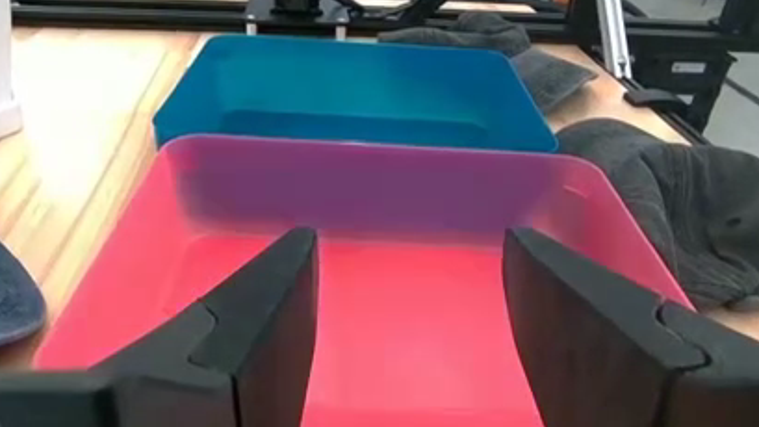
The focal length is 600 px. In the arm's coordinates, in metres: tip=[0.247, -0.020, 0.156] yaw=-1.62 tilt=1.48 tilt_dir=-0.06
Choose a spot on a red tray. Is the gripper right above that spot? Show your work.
Red tray: pixel (401, 192)
Spot straight below the gripper: below the picture
Error right in the picture ≈ 0.023 m
Error up in the picture ≈ 0.231 m
Picture right, in the arm's axes = (cos(yaw), sin(yaw)) = (cos(-1.62), sin(-1.62)) = (-0.049, -0.999)
Picture up, in the arm's axes = (-sin(yaw), cos(yaw)) = (0.999, -0.049)
Move = error right × picture right + error up × picture up = 0.023 × (-0.049, -0.999) + 0.231 × (0.999, -0.049) = (0.230, -0.034) m
Target = tip + move = (0.247, -0.020) + (0.230, -0.034) = (0.477, -0.054) m
Distance to move = √(0.230² + (-0.034)²) = 0.232 m
Lined up (within 0.02 m)? 0.232 ≥ 0.02, so no
